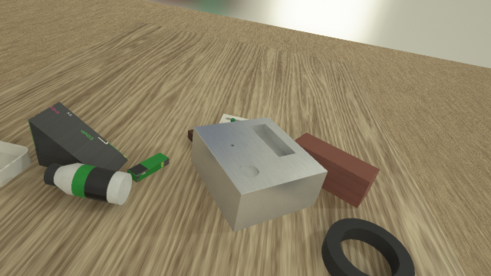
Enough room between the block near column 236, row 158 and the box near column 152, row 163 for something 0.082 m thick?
No.

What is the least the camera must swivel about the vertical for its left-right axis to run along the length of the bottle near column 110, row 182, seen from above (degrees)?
7 deg.

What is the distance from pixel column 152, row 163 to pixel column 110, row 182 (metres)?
0.093 m.

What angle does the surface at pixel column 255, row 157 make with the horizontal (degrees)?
0 deg.

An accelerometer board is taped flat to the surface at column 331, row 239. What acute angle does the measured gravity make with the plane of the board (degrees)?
90 deg.

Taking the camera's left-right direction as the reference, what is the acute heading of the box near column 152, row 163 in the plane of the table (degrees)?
56 deg.

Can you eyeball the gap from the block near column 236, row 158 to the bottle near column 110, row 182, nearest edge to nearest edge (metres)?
0.107 m.

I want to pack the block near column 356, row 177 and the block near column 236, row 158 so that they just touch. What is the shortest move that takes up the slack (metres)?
0.012 m.

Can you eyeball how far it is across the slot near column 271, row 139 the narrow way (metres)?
0.033 m.

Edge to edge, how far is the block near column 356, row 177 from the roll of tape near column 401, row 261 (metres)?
0.049 m.

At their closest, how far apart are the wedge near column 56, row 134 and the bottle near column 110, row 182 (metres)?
0.007 m.

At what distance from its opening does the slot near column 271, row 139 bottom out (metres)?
0.015 m.

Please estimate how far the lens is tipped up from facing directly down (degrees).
58 deg.

